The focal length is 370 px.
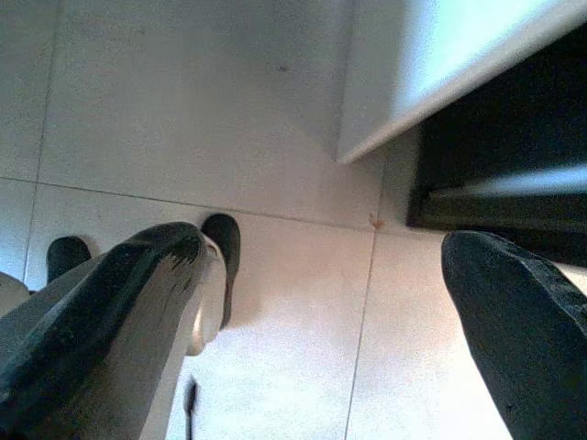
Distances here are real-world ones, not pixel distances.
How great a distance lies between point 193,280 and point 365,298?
1.842 feet

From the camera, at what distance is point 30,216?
593 mm

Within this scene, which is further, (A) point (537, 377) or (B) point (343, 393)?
(B) point (343, 393)

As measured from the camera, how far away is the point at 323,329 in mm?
625

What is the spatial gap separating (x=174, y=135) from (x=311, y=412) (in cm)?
51.6

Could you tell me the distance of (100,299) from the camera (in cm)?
6.2

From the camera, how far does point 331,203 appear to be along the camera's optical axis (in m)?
0.612

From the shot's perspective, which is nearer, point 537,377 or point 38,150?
point 537,377

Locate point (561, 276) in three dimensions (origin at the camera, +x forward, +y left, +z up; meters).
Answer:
(0.071, -0.051, -0.012)

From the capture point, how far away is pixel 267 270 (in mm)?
615

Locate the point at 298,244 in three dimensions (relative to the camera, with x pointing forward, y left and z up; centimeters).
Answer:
(61.5, -0.7, -4.8)

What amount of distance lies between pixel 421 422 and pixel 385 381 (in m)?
0.098

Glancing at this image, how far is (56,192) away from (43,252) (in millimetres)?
99

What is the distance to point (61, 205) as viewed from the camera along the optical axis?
59.3cm

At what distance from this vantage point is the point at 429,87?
228mm

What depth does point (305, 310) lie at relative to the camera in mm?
622

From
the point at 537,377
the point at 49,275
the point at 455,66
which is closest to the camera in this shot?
the point at 537,377
